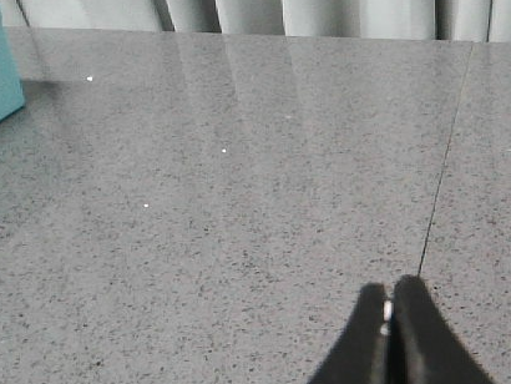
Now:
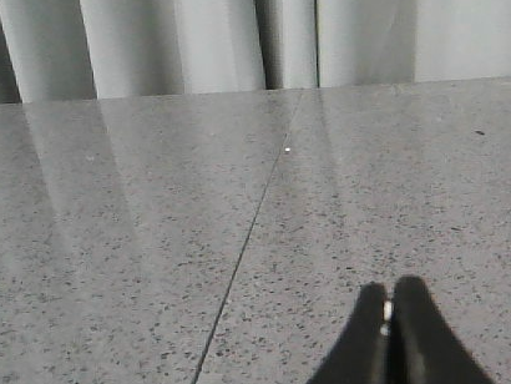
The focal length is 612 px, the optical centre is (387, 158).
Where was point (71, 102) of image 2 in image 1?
[262, 37]
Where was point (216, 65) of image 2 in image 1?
[392, 10]
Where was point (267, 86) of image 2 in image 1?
[437, 35]
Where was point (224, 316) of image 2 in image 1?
hidden
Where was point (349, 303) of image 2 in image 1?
out of view
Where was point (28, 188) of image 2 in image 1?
[240, 144]
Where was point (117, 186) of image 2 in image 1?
[312, 153]
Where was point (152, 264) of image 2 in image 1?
[348, 254]
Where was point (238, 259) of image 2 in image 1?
[418, 262]
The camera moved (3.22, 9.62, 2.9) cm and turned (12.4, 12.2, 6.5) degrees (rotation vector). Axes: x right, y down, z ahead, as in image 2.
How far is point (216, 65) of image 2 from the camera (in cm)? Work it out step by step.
Same point in image 1: (392, 10)
Lens distortion: small
Without the rotation = (392, 10) rotated by (-12.4, -12.2, -6.5) degrees = (252, 151)
Disparity in y = 151 − 65 = 86 px
Pixels from centre = 151 − 158 = -7 px
Depth = (focal length × move down − pixels from centre × move ahead) ÷ disparity = (612 × 9.62 − (-7) × 2.9) ÷ 86 = (5887.44 − (-20.3)) ÷ 86 = 5907.74 ÷ 86 = 68.7 cm
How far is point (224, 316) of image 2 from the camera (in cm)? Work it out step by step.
Same point in image 1: hidden, so can't triangulate
Estimated depth ≈ 29.4 cm
